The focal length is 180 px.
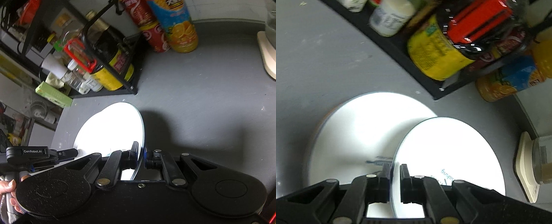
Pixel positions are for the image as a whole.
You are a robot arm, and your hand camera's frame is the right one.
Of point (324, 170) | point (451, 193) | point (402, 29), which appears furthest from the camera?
point (402, 29)

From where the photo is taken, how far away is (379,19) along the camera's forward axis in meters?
0.263

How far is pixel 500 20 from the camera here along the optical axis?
0.679ft

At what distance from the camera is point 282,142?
170 millimetres

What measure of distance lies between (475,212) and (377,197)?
6.0cm

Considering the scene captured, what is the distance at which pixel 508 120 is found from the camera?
0.503 metres

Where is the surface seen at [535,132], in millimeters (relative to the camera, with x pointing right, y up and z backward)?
(417, -63, -530)

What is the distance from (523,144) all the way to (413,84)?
1.306ft

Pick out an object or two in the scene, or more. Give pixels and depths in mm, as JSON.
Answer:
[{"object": "rack", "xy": [365, 30], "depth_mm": 278}, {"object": "small white plate", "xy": [450, 157], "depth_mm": 201}, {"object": "larger white plate", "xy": [361, 138], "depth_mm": 178}]

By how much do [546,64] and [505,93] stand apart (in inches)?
5.07

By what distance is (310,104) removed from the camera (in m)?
0.203

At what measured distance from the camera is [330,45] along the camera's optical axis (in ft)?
0.792

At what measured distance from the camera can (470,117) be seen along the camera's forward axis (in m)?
0.386

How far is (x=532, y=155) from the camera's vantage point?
0.438 metres

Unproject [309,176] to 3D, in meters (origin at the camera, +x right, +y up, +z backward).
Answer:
(-0.093, -0.057, -0.139)

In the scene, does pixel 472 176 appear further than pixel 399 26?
No

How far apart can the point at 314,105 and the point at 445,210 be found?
0.202m

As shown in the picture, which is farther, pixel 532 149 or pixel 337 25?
pixel 532 149
